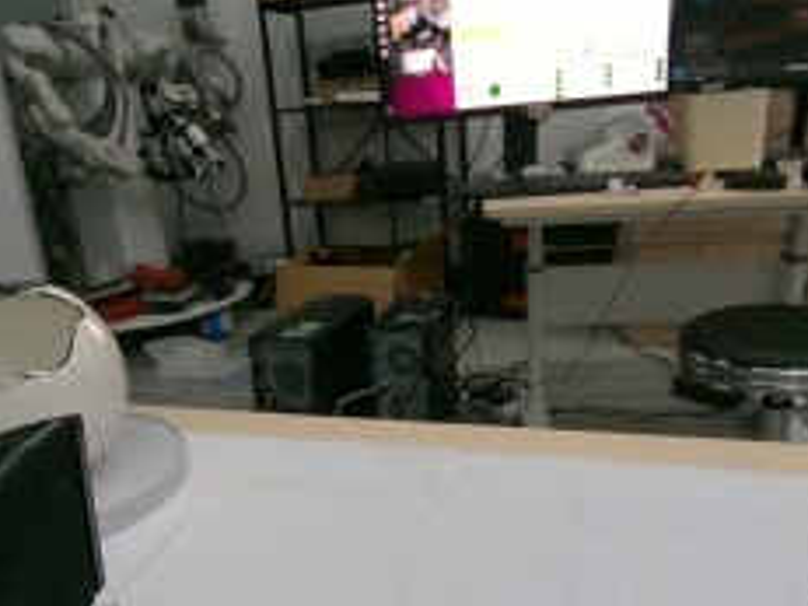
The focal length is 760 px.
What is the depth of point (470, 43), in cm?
158.5
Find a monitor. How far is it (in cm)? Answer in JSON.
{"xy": [484, 54], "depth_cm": 159.1}
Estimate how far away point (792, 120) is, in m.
1.85
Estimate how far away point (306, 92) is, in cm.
322.5
